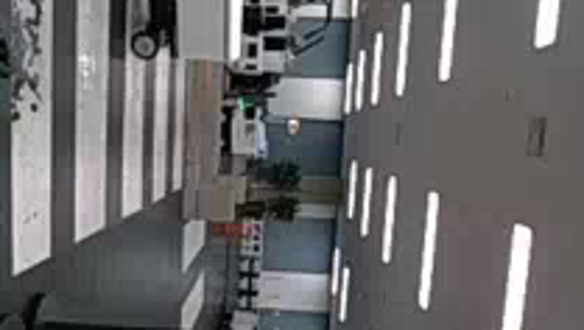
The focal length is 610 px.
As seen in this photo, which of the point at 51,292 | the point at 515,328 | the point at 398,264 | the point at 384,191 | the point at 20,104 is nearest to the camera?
the point at 20,104

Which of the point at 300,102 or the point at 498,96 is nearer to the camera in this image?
the point at 498,96

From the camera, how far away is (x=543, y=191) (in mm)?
3925

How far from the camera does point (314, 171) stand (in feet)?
40.965

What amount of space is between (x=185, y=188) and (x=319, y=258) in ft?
20.635

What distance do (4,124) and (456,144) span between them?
14.863ft

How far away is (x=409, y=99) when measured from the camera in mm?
8162

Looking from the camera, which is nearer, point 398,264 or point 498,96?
point 498,96

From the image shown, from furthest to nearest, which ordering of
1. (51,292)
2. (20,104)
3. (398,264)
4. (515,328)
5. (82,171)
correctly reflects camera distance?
1. (398,264)
2. (515,328)
3. (82,171)
4. (51,292)
5. (20,104)

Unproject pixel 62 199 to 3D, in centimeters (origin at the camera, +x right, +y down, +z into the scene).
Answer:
(-112.1, 16.8, 286.9)

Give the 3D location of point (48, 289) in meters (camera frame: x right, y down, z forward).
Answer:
(-1.138, 0.579, 2.704)

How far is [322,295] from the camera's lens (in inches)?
488.29

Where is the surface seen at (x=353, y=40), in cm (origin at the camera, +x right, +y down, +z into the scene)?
(117.0, -243.8, 1246.7)

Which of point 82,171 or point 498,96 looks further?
point 498,96

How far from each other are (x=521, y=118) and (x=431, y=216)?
217.7 cm

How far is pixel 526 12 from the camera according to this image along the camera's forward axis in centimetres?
450.6

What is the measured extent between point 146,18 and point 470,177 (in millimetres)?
2985

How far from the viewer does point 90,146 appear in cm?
328.0

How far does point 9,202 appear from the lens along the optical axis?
2.275 metres

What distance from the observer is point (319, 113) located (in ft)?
41.037

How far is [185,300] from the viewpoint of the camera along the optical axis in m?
7.143

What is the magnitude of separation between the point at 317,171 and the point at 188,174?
6076 millimetres

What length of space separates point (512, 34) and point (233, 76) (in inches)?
236.83
